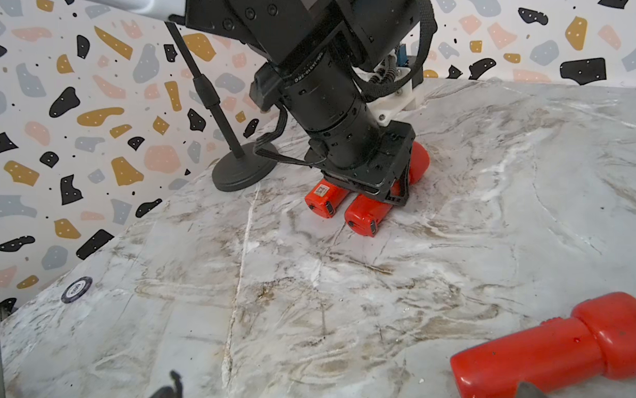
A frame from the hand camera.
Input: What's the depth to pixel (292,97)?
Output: I'd estimate 251 millimeters.
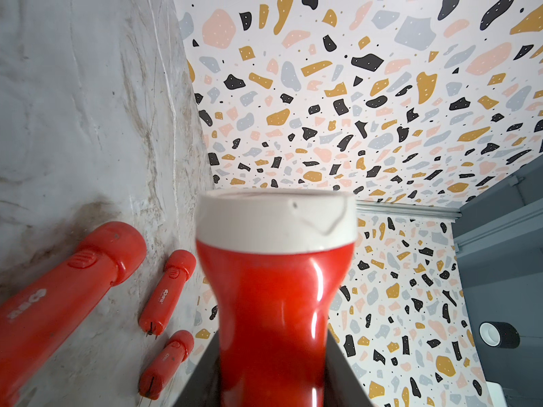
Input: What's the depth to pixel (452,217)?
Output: I'd estimate 913 millimeters.
